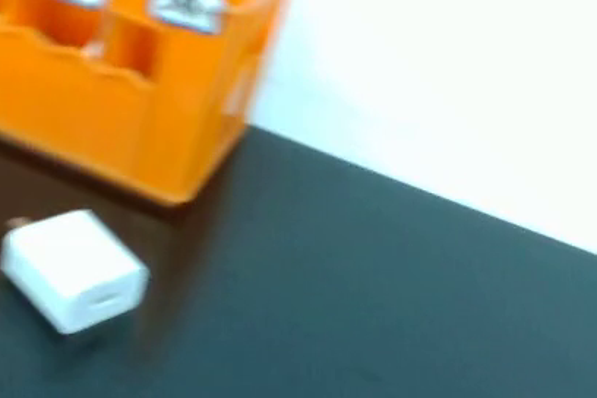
Q1. Confirm or deny: the white charger seen at (x=78, y=274) is wider than 8 cm. Return a boolean.
A1. False

